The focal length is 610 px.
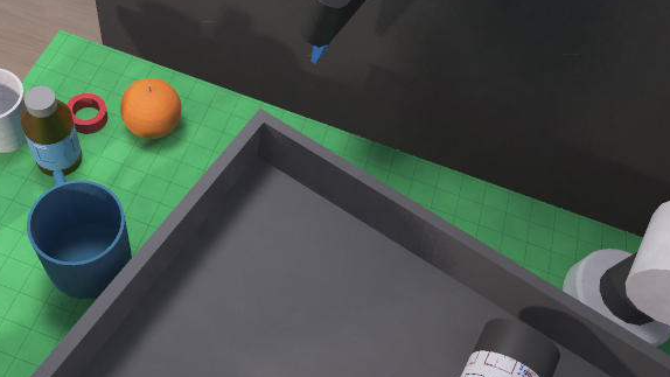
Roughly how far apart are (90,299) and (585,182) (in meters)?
0.696

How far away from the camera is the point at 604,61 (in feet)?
2.427

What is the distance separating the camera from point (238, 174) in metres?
0.709

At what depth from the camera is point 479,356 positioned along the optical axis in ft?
2.041

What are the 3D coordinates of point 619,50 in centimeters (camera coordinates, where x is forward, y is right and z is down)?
(72.3, 31.4, -15.4)

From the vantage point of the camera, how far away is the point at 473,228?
2.497 feet

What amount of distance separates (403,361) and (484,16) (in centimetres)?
40.0

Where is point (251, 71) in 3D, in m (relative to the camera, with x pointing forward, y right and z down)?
(0.913, -0.126, -0.176)

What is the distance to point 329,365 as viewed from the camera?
63.6 cm

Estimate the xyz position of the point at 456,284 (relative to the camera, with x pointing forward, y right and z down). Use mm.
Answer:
(716, 137, 109)

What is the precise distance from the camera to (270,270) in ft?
2.206

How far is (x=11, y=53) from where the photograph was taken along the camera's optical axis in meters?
1.645

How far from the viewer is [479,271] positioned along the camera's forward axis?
2.236 ft

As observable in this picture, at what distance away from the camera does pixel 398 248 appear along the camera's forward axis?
28.41 inches
